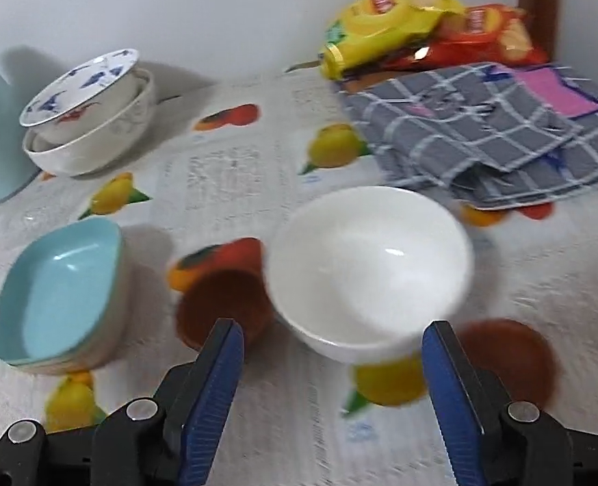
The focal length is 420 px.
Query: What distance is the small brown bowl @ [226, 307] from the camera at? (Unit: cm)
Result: Approx. 30.0 cm
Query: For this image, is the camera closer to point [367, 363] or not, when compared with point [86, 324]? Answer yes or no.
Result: Yes
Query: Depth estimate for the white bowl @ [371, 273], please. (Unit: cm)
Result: Approx. 29.7 cm
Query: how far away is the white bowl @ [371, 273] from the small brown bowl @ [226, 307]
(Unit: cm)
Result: Approx. 10.7 cm
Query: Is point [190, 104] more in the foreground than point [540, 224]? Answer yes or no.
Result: No
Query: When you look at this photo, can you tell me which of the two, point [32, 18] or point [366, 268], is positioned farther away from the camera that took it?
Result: Point [32, 18]
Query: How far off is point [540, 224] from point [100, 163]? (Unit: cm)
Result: Approx. 46.9 cm
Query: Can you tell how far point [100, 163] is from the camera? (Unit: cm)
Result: Approx. 46.1 cm
